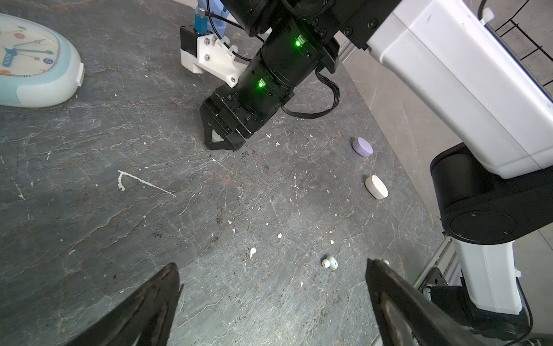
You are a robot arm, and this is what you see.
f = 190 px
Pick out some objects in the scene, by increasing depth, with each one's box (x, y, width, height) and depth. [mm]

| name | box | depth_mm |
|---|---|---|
| small white plastic piece | [365, 175, 23, 24] | 476 |
| purple round cap | [352, 137, 21, 20] | 527 |

